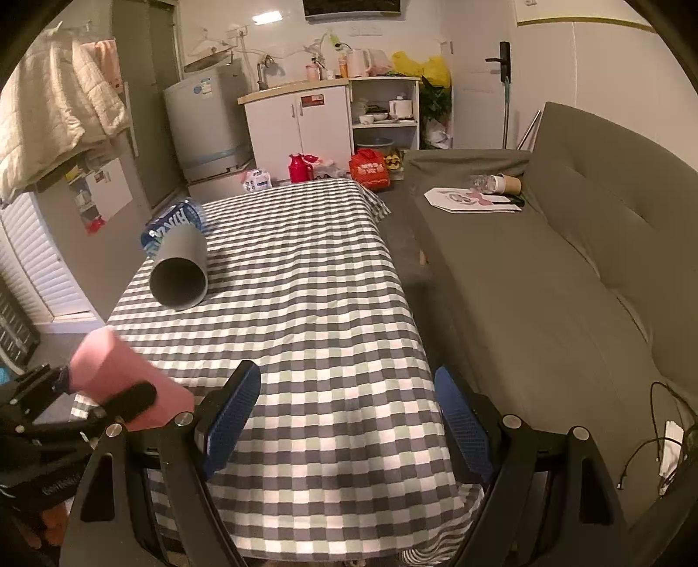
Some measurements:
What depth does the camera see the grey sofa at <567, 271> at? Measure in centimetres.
Somewhere near 55.9cm.
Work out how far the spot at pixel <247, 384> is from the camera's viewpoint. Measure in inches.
I'd say 3.8in.
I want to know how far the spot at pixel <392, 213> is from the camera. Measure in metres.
About 1.524m.
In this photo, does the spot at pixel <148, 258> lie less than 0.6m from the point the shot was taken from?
Yes.
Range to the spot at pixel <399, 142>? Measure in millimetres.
About 1816mm from the camera.
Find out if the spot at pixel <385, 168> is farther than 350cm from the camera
No.
